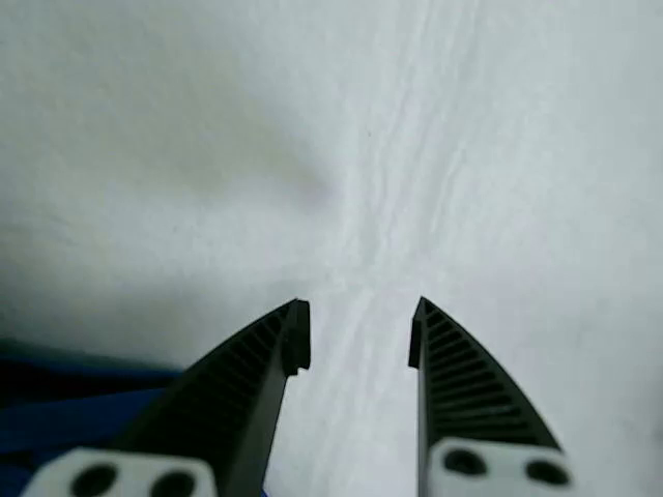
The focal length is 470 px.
- Looking at this photo, what's the depth of the point at [267, 354], in centimeters?
- Around 11.0 centimetres.
- What distance separates the point at [159, 20] from the camera, in centimeters?
- Around 13.6 centimetres.
- Estimate depth: the point at [217, 185]. [centimeters]
- Around 15.4 centimetres.
- Estimate, in the real 3D scene, the distance from the point at [375, 20] to the point at [217, 185]. [centimeters]
- Around 7.0 centimetres.
- Looking at this photo, is the point at [99, 252] or the point at [375, 20] farther from where the picture was taken?
- The point at [99, 252].
- What depth does the camera see the point at [159, 376] at, in centimeters?
- Around 18.1 centimetres.
- Tell me how far into the scene the point at [44, 400] sits, measured from the camera. [centimeters]
- Around 16.4 centimetres.
- Please give distance of the point at [159, 376] from the point at [99, 252]. [centimeters]
- Around 5.3 centimetres.
